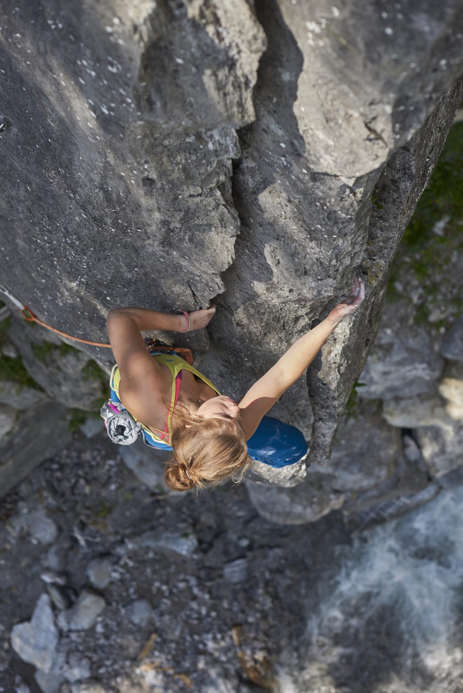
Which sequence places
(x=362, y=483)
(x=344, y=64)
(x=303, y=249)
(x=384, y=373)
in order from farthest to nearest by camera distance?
(x=362, y=483) → (x=384, y=373) → (x=303, y=249) → (x=344, y=64)

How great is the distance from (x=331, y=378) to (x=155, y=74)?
241 cm

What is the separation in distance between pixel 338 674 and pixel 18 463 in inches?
212

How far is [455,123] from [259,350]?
12.3 ft

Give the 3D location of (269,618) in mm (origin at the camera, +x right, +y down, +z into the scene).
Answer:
(563, 4025, 7617)

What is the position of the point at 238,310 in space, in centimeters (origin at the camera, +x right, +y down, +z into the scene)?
(5, -24, 349)

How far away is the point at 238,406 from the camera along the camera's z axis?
284cm

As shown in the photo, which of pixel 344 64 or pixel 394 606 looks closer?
pixel 344 64

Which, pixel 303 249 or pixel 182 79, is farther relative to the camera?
pixel 303 249

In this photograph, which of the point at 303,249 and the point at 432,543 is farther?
the point at 432,543

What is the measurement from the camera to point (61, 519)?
785 centimetres

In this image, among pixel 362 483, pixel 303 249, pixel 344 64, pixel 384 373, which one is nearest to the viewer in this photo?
pixel 344 64

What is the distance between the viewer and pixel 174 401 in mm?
3014

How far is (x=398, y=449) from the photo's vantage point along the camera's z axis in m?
6.99

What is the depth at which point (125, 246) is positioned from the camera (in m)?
3.20

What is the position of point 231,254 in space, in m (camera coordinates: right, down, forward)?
(0.00, -0.53, 3.00)

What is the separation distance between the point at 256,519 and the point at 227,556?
73cm

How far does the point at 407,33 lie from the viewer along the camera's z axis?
5.88 ft

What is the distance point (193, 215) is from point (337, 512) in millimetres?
6110

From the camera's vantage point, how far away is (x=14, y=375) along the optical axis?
6.29m

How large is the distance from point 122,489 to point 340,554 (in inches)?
135

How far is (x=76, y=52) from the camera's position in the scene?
2.21 m

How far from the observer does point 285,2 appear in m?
1.99
